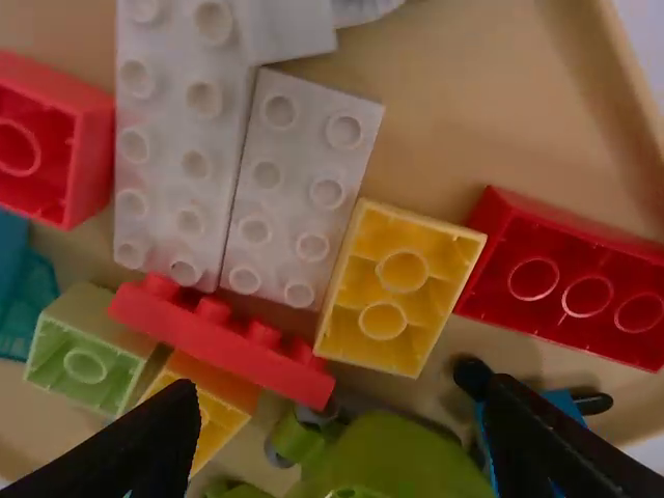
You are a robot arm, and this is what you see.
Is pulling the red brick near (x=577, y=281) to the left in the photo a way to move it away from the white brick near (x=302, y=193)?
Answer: no
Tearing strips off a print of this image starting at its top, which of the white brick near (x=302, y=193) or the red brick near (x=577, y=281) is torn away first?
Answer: the white brick
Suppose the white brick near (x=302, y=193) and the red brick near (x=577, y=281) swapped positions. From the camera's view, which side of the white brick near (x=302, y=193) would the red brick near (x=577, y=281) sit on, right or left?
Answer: left
